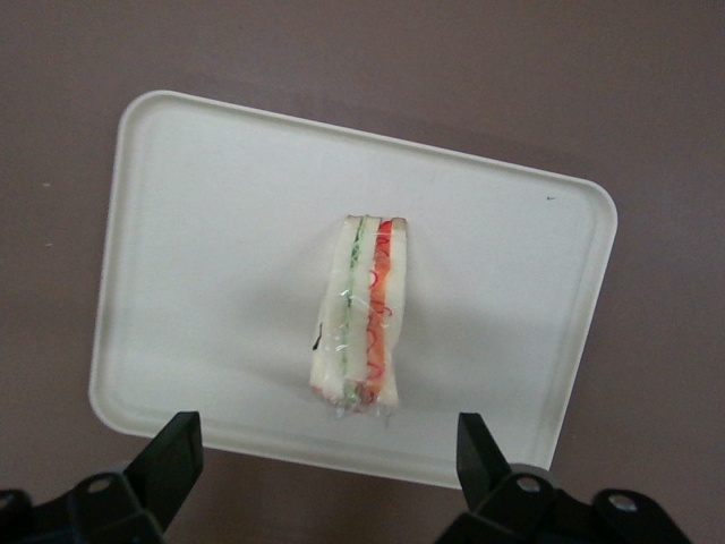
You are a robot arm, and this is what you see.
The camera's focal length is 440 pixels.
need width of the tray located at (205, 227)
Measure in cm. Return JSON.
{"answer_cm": 26.6}
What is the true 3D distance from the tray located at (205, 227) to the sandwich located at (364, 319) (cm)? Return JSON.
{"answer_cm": 14.0}
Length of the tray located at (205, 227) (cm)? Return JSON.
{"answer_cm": 38.0}
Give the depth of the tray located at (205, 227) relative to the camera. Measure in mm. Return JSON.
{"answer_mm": 329}
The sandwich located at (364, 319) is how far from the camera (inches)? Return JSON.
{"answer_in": 11.7}
